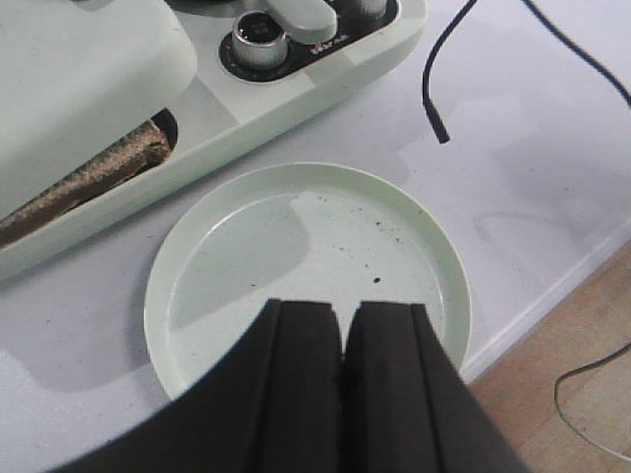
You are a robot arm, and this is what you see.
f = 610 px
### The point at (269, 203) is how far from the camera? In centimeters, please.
39.4cm

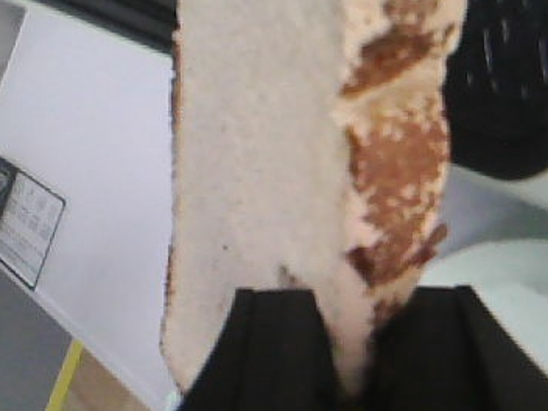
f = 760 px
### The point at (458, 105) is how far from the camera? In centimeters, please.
28.7cm

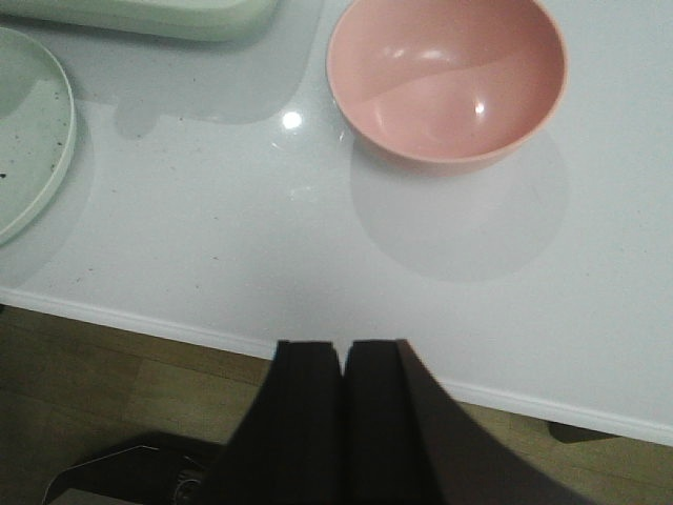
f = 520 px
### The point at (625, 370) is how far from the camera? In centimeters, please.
28.5cm

